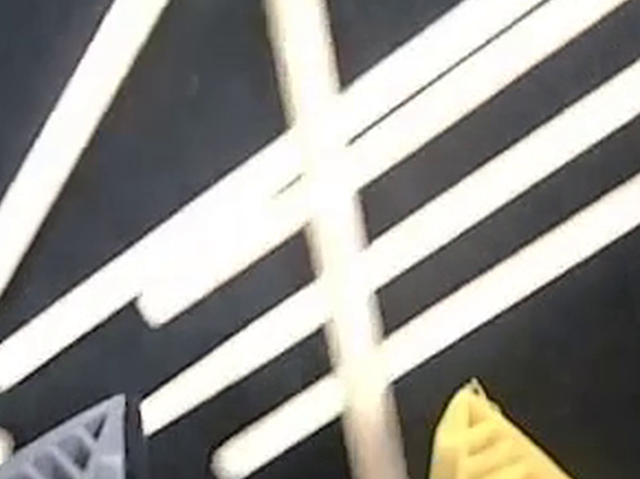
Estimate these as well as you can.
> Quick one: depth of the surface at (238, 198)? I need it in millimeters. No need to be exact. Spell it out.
One hundred thirty-six millimetres.
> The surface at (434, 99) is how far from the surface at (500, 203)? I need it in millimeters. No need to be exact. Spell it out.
Seventeen millimetres.
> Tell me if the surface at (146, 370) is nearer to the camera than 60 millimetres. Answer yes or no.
No.
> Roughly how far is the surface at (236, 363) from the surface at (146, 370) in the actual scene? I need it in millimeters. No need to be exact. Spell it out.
Thirteen millimetres.
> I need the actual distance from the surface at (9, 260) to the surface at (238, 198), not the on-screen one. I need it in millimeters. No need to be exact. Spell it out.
Thirty-two millimetres.
